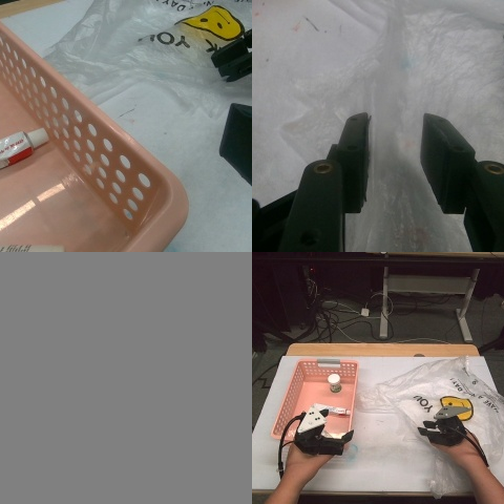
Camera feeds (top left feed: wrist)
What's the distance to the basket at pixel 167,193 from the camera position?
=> 112 mm
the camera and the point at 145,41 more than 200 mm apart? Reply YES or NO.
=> YES
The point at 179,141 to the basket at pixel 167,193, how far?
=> 134 mm
